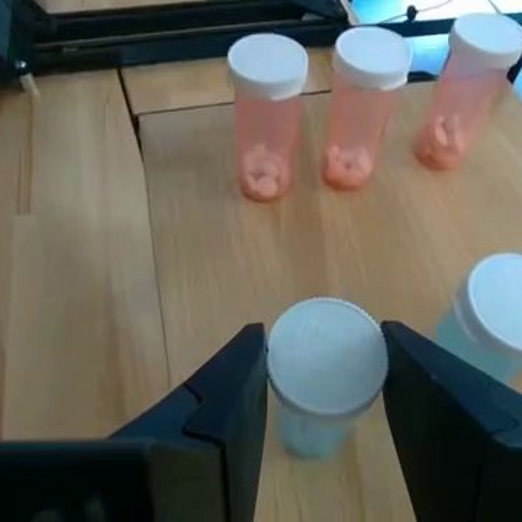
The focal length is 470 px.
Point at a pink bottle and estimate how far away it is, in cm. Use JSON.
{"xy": [268, 60], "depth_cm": 15.3}
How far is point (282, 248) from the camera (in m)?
0.19
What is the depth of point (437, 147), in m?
0.21
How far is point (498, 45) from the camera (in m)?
0.17
